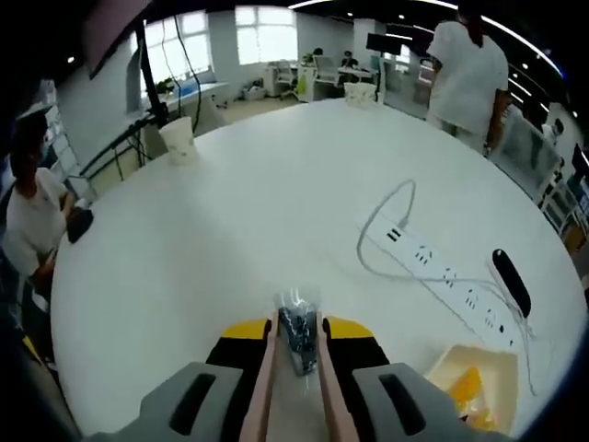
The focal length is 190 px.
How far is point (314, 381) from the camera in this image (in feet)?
0.38

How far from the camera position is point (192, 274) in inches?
7.07

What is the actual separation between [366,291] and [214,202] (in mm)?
218

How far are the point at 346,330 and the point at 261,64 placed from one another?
517.3 cm

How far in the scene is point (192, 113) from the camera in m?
1.60

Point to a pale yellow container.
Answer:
(471, 382)

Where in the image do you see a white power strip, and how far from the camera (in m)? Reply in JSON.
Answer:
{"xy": [440, 274], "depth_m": 0.168}

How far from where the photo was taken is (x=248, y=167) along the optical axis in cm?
30.2

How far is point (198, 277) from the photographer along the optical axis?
17.8cm

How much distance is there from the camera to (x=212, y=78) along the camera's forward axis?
9.766 ft

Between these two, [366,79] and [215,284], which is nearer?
[215,284]

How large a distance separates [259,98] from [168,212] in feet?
14.84

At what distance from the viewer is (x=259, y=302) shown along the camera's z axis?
16.3 cm

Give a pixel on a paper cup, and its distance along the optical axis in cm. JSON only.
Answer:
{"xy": [179, 140], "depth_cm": 29.9}

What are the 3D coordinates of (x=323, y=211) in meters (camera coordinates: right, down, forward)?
(0.031, -0.020, 0.232)

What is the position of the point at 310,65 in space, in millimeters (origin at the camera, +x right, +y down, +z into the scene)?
(233, -2961, 2645)

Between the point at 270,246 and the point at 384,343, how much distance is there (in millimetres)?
146

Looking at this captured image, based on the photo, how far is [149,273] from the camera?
0.584 ft

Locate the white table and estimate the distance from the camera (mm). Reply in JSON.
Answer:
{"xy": [258, 212], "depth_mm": 234}

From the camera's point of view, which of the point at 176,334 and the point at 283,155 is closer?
the point at 176,334
